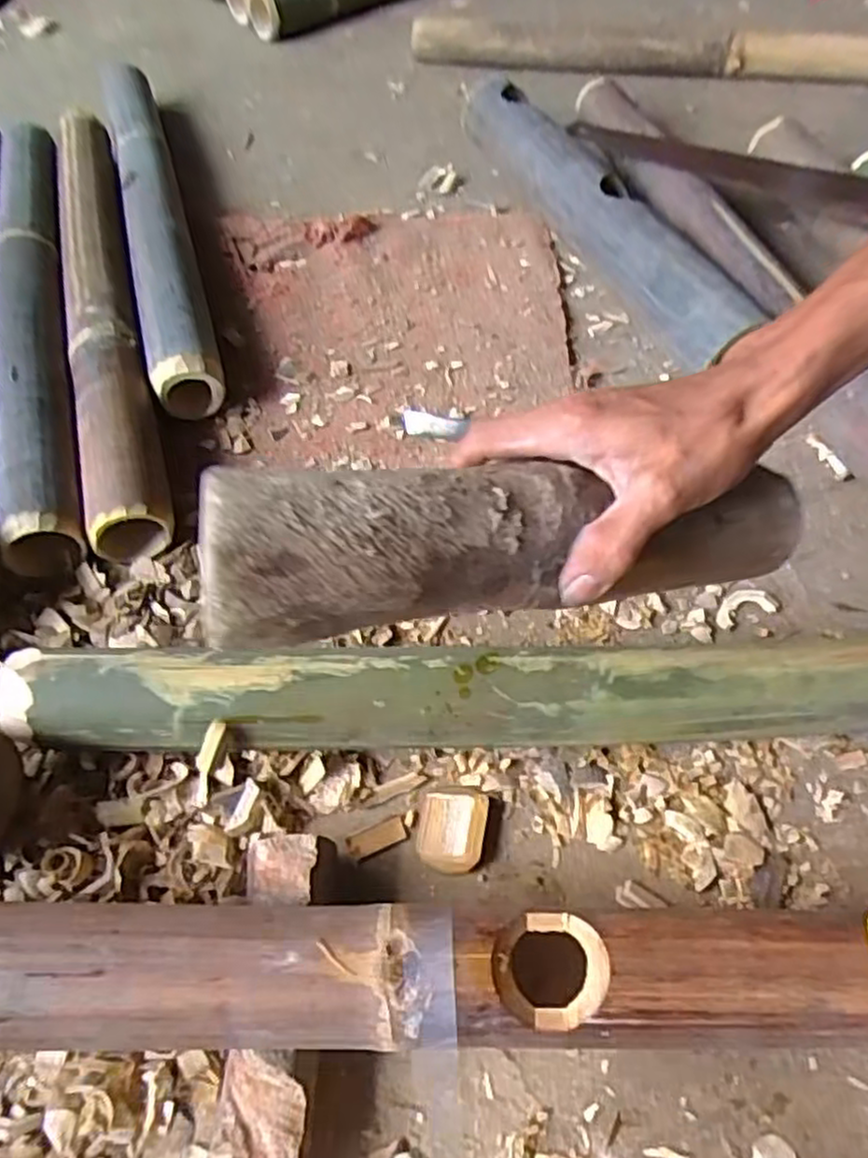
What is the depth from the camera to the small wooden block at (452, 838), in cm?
44.7
